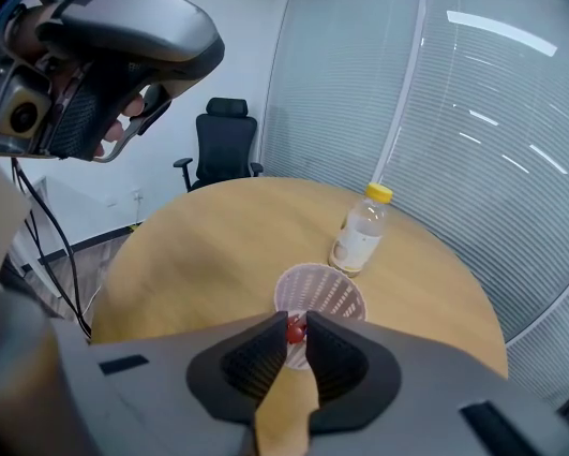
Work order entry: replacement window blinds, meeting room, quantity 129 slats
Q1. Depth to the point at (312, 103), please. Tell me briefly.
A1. Depth: 890 mm.

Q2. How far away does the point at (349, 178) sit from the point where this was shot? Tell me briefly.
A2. 857 mm or so.

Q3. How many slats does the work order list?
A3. 129 slats

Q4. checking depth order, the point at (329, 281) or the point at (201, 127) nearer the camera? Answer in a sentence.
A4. The point at (329, 281) is nearer.

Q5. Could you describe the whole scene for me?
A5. A gripper with dark jaw tips reaches over a round wooden table, holding a small red object near a pale slatted basket. A clear bottle with a yellow cap stands on the table, and another handheld gripper device is visible at the upper left. Behind the table are a black office chair, a white wall and glass panels with blinds.

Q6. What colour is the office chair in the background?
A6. The office chair is black.

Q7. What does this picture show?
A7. It shows a gripper working above a round table with a basket and a bottle on it, in an office-like room.

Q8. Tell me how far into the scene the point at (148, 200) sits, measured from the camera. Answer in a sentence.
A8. The depth is 1285 mm.

